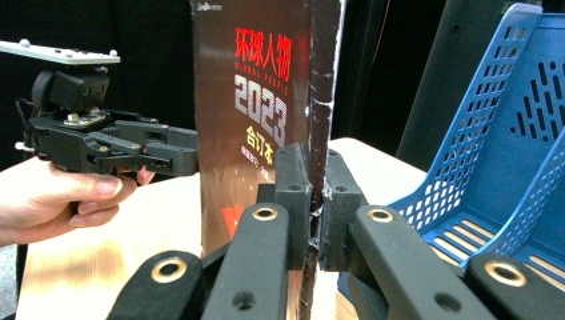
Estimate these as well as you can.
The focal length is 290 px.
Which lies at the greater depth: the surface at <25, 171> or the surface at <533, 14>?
The surface at <533, 14>
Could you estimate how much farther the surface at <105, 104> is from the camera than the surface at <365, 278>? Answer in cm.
~94.2 cm
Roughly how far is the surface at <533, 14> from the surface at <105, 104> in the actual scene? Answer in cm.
~113.4 cm
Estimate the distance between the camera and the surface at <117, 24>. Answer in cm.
~93.2 cm
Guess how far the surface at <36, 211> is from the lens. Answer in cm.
~22.9 cm
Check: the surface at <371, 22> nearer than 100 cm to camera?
No
